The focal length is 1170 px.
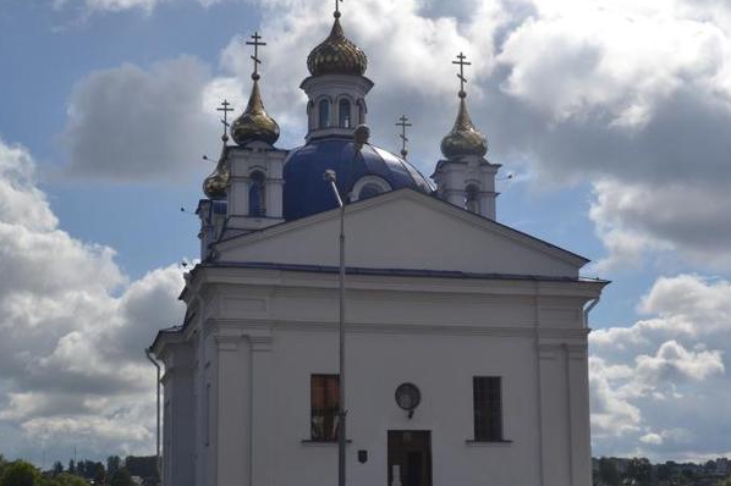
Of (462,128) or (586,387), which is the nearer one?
(586,387)

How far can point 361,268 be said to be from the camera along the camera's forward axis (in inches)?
1356

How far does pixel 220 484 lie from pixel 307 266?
260 inches

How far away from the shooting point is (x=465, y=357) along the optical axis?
3451 cm

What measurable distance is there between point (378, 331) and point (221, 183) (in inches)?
760

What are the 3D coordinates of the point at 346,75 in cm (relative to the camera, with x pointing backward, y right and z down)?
(-4540, -73, -647)

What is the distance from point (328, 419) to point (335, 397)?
67 centimetres

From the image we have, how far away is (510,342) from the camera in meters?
34.9

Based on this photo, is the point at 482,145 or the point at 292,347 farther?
the point at 482,145

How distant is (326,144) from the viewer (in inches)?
1705

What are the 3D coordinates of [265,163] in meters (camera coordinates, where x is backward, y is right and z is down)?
(-39.75, -3.36, -2.70)

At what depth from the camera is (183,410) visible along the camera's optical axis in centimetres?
4312

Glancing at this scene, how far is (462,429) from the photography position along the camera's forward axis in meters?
34.1

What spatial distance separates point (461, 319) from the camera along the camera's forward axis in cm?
3462

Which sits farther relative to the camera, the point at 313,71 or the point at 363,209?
the point at 313,71

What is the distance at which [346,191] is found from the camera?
1606 inches

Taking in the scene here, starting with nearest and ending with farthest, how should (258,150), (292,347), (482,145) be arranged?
(292,347)
(258,150)
(482,145)

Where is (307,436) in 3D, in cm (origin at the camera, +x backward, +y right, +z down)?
(-3289, -164, 546)

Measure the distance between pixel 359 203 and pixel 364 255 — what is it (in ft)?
5.11

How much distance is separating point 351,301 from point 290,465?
16.4ft

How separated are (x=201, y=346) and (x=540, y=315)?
10.5 metres

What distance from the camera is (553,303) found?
35.4 m

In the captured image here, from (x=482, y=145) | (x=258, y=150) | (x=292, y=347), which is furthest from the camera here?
(x=482, y=145)
